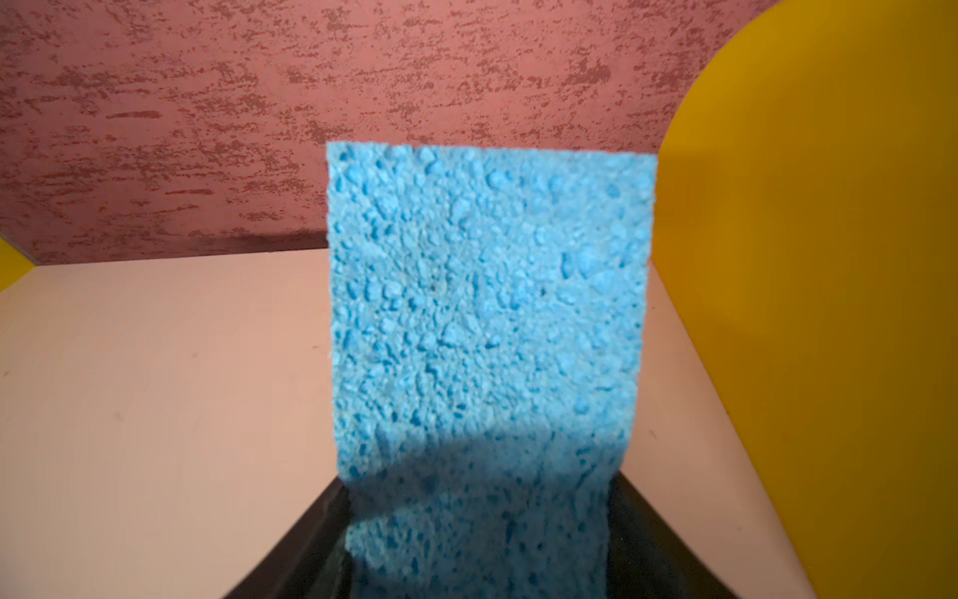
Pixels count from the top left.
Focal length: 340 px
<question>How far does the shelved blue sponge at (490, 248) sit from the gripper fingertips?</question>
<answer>About 6.5 cm.</answer>
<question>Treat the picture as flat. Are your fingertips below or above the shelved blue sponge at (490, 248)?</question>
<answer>Below.</answer>
